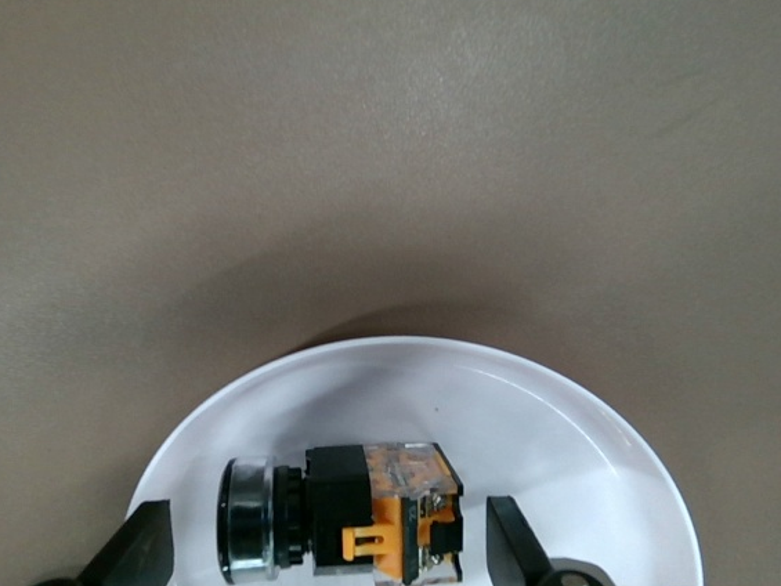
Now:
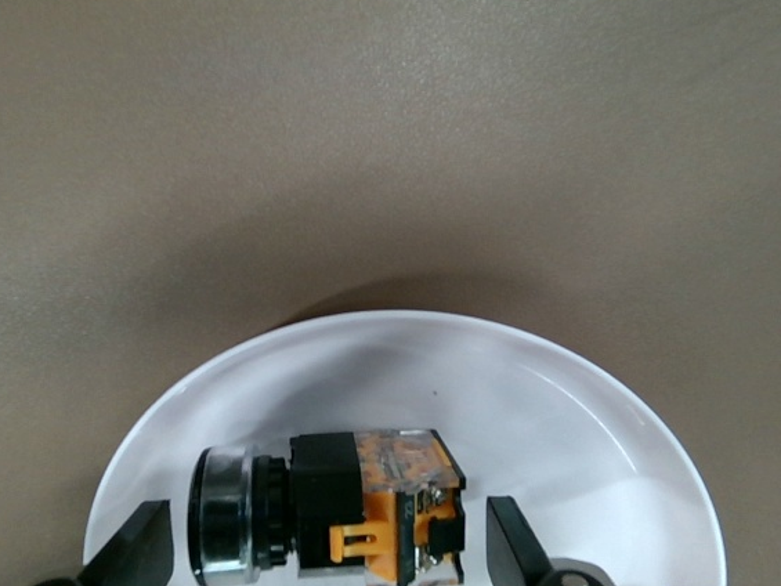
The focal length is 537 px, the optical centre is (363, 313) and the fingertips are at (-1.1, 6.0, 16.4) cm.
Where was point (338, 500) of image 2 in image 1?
[350, 505]
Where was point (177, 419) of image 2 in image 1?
[205, 433]
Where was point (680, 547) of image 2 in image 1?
[660, 547]
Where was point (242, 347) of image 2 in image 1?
[263, 369]
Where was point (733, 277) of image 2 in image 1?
[704, 304]
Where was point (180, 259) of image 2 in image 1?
[208, 289]
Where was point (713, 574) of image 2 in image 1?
[691, 570]
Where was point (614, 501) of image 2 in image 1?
[599, 503]
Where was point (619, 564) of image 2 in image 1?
[608, 561]
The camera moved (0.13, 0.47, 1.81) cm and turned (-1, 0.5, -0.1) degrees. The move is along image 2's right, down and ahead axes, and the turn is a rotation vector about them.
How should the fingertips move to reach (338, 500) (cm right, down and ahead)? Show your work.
In image 1: (350, 505)
Lens distortion: small
Without the rotation = (350, 505) rotated by (1, -0.5, 0.1) degrees = (345, 495)
Parallax in x = 345 - 338 = 7 px, too small to triangulate
Estimated depth ~ 13.2 cm
Right of the camera = (x - centre x) * depth / focal length = (338 - 363) * 13.2 / 537 = -0.6 cm
Down from the camera = (y - centre y) * depth / focal length = (500 - 313) * 13.2 / 537 = 4.6 cm
Offset = (right, down, depth) - fingertips = (-0.6, 4.6, 13.2) - (-1.1, 6.0, 16.4) = (0.5, -1.4, -3.2) cm
Is that point where the fingertips would close? maybe
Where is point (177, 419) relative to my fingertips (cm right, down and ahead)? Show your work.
In image 1: (205, 433)
Lens distortion: small
Without the rotation = (205, 433) rotated by (1, -0.5, 0.1) degrees = (200, 423)
Parallax in x = 200 - 177 = 23 px
Pixels from centre = 200 - 363 = -163 px
Depth = (focal length * move right - pixels from centre * move ahead) / parallax = (537 * 0.13 - (-163) * 1.81) / 23 = (69.81 - (-295.03)) / 23 = 364.84 / 23 = 15.9 cm
Right of the camera = (x - centre x) * depth / focal length = (177 - 363) * 15.9 / 537 = -5.5 cm
Down from the camera = (y - centre y) * depth / focal length = (419 - 313) * 15.9 / 537 = 3.1 cm
Offset = (right, down, depth) - fingertips = (-5.5, 3.1, 15.9) - (-1.1, 6.0, 16.4) = (-4.4, -2.9, -0.5) cm
Is that point where the fingertips would close? no
